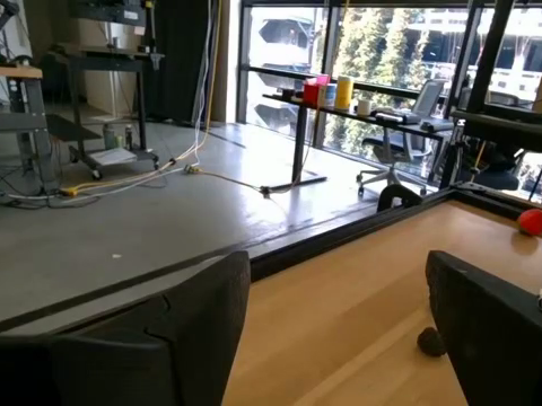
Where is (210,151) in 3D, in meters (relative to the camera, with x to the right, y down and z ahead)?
(-0.600, -0.520, 3.789)

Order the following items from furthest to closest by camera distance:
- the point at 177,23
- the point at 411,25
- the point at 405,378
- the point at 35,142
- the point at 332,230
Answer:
the point at 177,23
the point at 411,25
the point at 35,142
the point at 332,230
the point at 405,378

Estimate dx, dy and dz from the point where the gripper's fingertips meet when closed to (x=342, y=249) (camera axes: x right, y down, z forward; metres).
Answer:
(0.082, 0.047, 0.408)

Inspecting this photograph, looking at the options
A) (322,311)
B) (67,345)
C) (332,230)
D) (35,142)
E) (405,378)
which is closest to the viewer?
(67,345)

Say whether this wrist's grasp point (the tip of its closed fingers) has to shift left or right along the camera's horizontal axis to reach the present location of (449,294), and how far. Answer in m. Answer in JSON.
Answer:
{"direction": "right", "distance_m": 0.025}

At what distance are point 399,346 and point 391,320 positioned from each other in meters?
0.039

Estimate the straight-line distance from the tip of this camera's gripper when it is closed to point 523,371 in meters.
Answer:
0.053

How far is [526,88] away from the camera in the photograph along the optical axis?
2567mm

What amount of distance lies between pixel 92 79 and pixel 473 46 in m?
3.829

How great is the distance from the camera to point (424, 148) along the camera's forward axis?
9.812 feet

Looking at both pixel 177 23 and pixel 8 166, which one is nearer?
pixel 8 166

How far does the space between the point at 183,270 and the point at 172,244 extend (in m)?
0.283

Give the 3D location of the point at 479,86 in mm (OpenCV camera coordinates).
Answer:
(628, -353, 1042)

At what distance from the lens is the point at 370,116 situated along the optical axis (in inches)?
85.83

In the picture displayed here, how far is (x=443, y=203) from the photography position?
746 millimetres

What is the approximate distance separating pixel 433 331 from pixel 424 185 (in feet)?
8.968

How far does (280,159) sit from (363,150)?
0.876 m

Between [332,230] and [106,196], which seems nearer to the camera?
[332,230]

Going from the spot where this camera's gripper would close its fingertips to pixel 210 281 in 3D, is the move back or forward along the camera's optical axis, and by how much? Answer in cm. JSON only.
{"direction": "back", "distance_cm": 2.4}

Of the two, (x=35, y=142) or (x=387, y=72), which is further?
(x=387, y=72)

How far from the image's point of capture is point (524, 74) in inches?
101.04

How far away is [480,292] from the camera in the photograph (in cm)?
7.6

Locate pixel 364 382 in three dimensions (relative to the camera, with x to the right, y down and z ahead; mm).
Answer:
(79, 152, 298)

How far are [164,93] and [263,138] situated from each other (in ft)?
4.026

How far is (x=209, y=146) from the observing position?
396.4 cm

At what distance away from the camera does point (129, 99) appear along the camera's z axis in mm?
4001

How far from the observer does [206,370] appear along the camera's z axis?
0.072 meters
